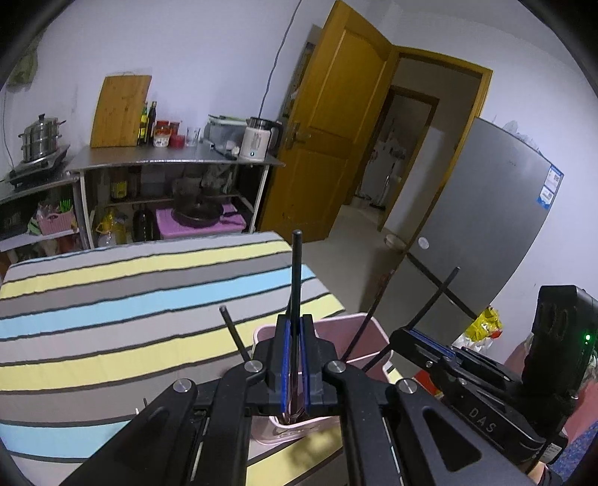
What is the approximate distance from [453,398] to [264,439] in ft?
0.749

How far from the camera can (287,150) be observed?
132.2 centimetres

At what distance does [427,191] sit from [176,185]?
8.718 ft

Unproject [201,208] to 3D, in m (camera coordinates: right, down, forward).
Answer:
(-0.544, -0.298, 1.219)

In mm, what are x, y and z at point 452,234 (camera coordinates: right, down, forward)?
(691, -116, 841)

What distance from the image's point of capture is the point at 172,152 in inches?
38.17

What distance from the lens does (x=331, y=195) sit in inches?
74.20

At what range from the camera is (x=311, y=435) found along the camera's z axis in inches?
9.63

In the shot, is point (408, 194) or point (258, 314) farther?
point (408, 194)

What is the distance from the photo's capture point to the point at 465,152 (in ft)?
2.323

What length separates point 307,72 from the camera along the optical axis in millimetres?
1025

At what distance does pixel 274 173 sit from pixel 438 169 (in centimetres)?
207.7

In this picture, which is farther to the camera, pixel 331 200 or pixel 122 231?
pixel 331 200

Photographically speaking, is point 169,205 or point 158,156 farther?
point 169,205

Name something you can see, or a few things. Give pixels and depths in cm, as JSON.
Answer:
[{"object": "striped bed", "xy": [112, 299], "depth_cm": 29.9}]

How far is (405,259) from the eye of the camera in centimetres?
106.1

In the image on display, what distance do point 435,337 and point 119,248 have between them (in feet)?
4.215

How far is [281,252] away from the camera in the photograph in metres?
0.572
